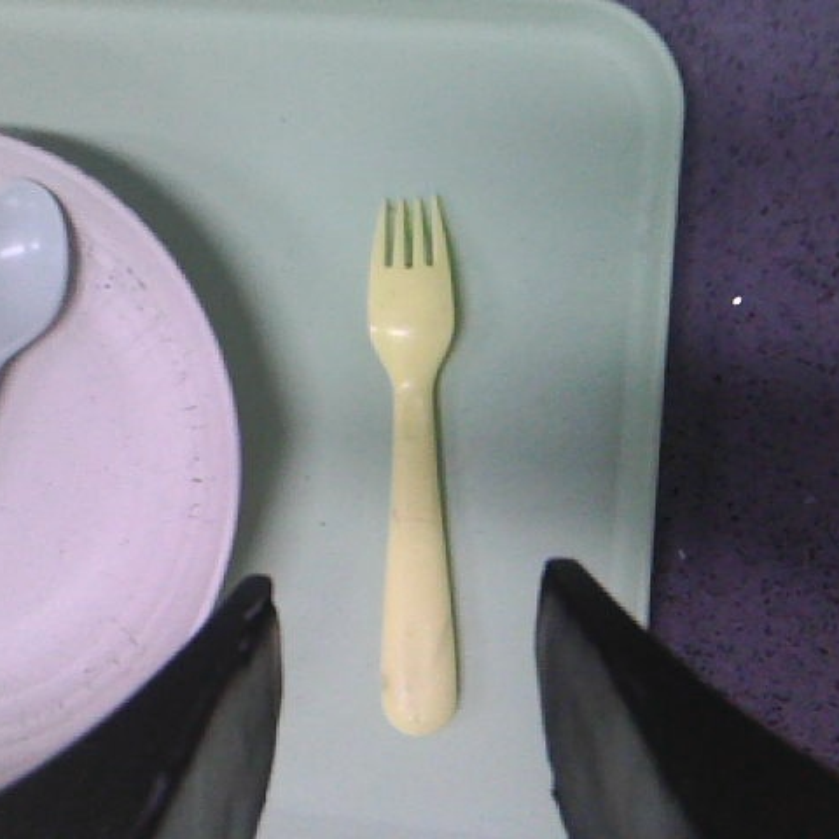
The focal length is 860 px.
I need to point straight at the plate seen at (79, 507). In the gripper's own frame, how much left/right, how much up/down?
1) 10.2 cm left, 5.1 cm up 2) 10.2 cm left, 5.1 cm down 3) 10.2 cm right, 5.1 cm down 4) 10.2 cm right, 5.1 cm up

2

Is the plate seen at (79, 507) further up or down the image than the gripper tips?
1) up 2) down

1

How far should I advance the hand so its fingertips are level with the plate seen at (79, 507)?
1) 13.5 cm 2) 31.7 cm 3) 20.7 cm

1

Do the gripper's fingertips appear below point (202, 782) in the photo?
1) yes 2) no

2

